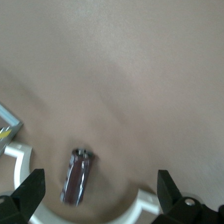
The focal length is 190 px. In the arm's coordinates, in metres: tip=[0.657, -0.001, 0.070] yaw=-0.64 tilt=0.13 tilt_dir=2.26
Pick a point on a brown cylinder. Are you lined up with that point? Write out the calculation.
Brown cylinder: at (77, 176)
Going straight down, the gripper lands at: (112, 153)
Offset right in the picture ~ -0.041 m
Offset up in the picture ~ -0.023 m
Picture right, in the arm's axes = (cos(yaw), sin(yaw)) = (cos(-0.64), sin(-0.64)) = (0.802, -0.597)
Picture up, in the arm's axes = (-sin(yaw), cos(yaw)) = (0.597, 0.802)
Move = offset right * picture right + offset up * picture up = -0.041 * (0.802, -0.597) + (-0.023) * (0.597, 0.802) = (-0.047, 0.006) m
Target = tip + move = (0.657, -0.001) + (-0.047, 0.006) = (0.610, 0.005) m
Length of the move = sqrt((-0.047)**2 + 0.006**2) = 0.047 m
Lined up (within 0.02 m)? 0.047 >= 0.02, so no
